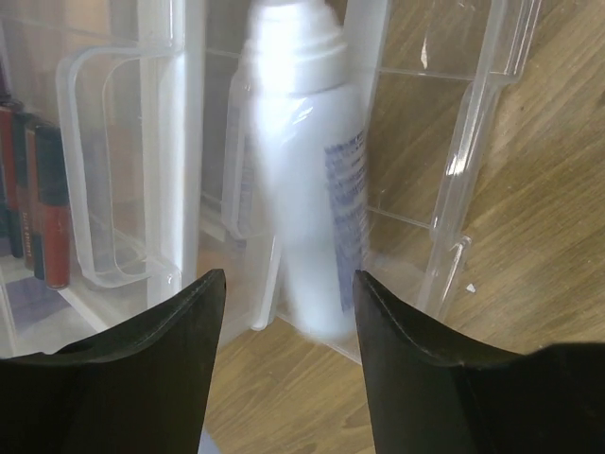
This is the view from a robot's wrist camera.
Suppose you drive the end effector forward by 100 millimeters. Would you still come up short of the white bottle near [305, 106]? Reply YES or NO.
NO
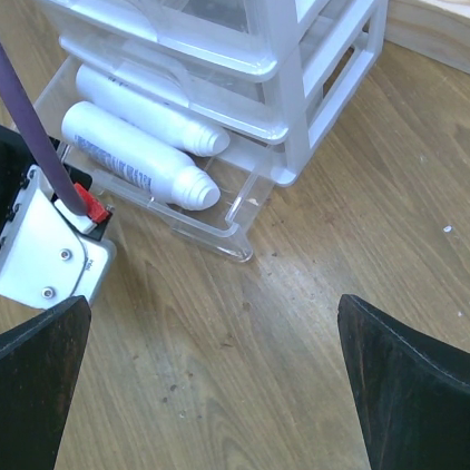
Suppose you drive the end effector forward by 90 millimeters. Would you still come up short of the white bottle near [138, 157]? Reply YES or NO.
YES
